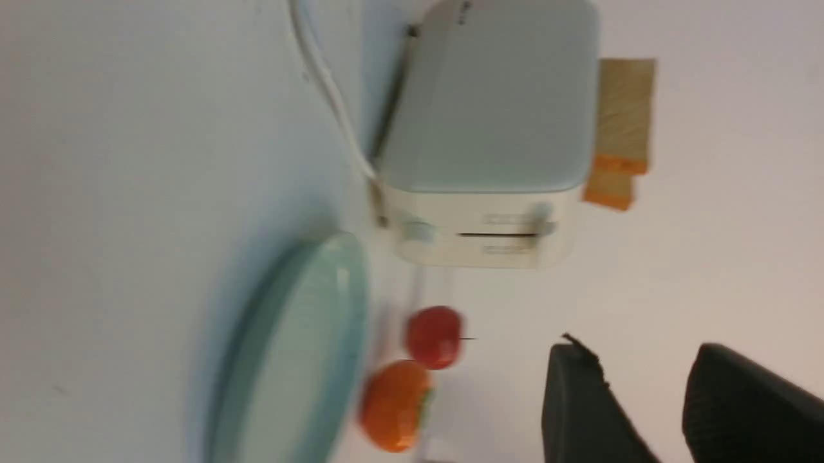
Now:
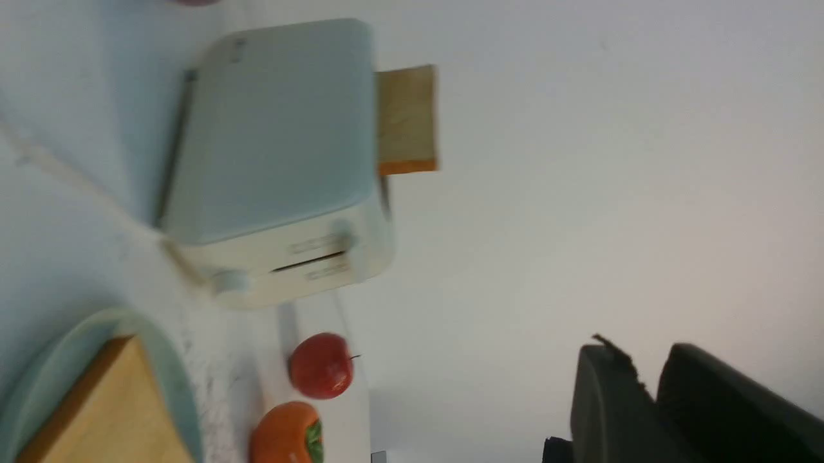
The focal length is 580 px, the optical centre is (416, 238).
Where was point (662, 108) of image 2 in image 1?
out of view
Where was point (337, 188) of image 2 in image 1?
[554, 170]
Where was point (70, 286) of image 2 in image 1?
[312, 202]
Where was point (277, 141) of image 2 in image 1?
[499, 111]
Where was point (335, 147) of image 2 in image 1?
[556, 129]
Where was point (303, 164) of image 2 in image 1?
[522, 138]
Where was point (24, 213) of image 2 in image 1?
[303, 125]
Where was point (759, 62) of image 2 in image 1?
out of view
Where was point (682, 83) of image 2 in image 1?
out of view
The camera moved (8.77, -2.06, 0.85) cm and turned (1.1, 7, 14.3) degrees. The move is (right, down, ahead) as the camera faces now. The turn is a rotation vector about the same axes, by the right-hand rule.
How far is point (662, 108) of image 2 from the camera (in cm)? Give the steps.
Match in image 1: out of view, so can't triangulate
Estimated depth ≈ 82.1 cm
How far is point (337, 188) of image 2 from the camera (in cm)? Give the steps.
Match in image 1: (554, 170)
Lens distortion: small
With the camera's turn undone = (554, 170) rotated by (-1.1, -7, -14.3) degrees = (462, 160)
Disparity in x = 462 - 337 = 125 px
Pixels from centre = 462 - 416 = 46 px
Depth = (focal length * move right - pixels from centre * move ahead) / disparity = (580 * 8.77 - 46 * 0.85) / 125 = (5086.6 - 39.1) / 125 = 5047.5 / 125 = 40.4 cm
